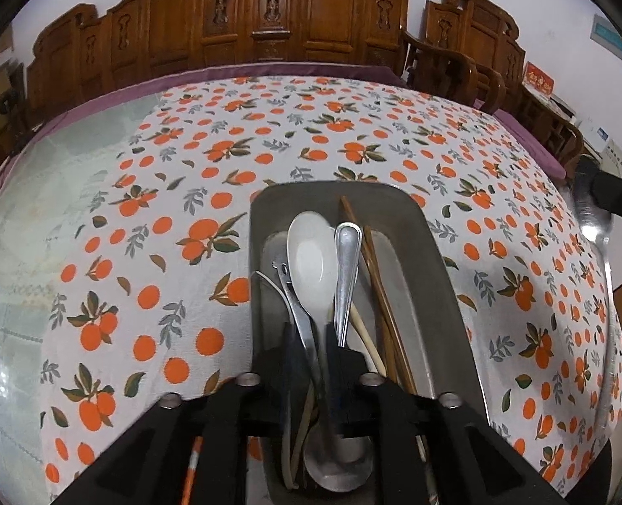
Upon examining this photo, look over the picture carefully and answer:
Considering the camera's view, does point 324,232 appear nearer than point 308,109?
Yes

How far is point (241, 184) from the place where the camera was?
253 mm

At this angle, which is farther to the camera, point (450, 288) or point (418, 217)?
point (418, 217)

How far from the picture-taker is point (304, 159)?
28.4 cm

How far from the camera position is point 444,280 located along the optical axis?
15.2 cm

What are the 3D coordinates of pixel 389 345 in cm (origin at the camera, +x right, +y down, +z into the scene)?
(5.2, 6.1, 15.6)

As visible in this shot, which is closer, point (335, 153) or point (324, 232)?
point (324, 232)

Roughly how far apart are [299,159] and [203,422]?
27.4 centimetres

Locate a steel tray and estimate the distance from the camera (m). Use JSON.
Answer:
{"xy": [415, 215], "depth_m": 0.183}

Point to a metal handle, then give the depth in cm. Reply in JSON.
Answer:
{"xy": [347, 266], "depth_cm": 17.0}

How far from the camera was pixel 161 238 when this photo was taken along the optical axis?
8.23 inches

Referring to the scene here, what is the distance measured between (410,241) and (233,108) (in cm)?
34.0

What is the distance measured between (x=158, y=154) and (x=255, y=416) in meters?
0.337

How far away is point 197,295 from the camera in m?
0.183

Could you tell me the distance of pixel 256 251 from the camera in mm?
161

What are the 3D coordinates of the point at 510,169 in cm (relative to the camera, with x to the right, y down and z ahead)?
(37.0, -16.0, 35.9)

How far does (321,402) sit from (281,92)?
18.54 inches

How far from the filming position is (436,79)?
67.4cm

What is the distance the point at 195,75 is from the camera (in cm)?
77.4

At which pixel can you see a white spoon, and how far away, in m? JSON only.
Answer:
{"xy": [311, 257], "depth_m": 0.165}

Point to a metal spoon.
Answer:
(586, 209)
